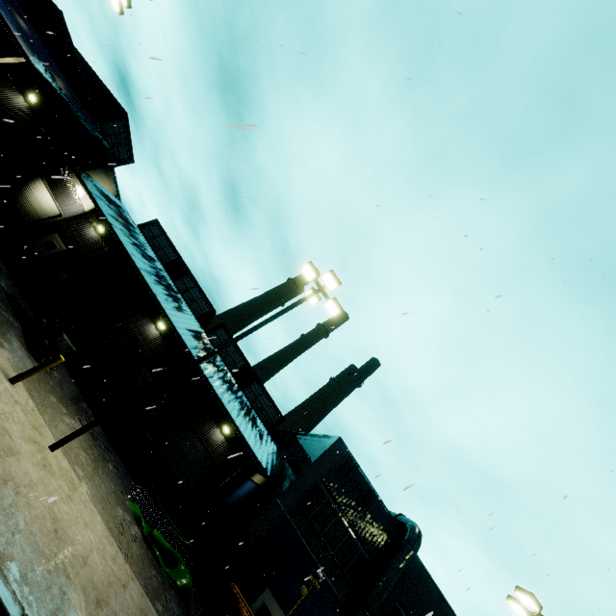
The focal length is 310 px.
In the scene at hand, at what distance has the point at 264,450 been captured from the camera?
2059 cm

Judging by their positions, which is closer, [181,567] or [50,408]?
[50,408]

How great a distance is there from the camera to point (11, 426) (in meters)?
6.70

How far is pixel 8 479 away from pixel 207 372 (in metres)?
13.8

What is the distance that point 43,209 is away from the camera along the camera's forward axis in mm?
22344

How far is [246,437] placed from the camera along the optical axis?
18797 millimetres

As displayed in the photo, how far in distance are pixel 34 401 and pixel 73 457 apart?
2.11 m

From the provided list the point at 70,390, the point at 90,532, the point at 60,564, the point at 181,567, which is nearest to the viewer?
the point at 60,564

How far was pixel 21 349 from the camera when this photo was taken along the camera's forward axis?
11008mm

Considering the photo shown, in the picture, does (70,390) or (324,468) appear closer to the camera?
(70,390)

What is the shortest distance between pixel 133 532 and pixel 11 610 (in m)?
8.49

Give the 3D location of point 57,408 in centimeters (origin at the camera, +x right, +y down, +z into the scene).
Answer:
(-892, 358, 1096)

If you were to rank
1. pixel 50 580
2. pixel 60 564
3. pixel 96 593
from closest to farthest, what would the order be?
pixel 50 580 < pixel 60 564 < pixel 96 593

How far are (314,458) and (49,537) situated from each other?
47.9ft

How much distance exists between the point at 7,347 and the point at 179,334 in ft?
29.8

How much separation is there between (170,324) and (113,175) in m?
13.2

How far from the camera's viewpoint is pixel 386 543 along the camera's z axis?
725 inches

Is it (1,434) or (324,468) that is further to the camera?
(324,468)

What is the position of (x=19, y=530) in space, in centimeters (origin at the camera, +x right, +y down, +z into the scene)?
(-468, 362, 500)

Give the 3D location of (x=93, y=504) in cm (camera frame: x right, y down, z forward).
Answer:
(-627, 576, 902)

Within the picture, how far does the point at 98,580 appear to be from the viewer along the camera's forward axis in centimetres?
643

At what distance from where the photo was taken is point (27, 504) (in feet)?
18.4

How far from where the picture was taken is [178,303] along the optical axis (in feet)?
76.1
